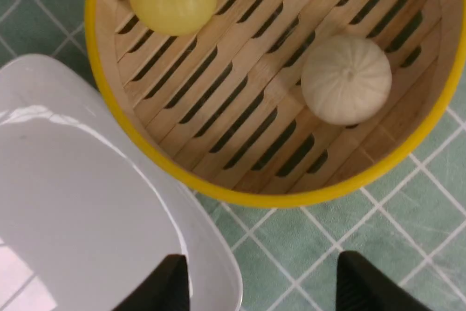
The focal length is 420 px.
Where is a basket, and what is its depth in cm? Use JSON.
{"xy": [199, 90], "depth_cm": 28.5}
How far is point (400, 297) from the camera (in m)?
0.09
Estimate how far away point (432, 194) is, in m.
0.30
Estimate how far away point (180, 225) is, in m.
0.30
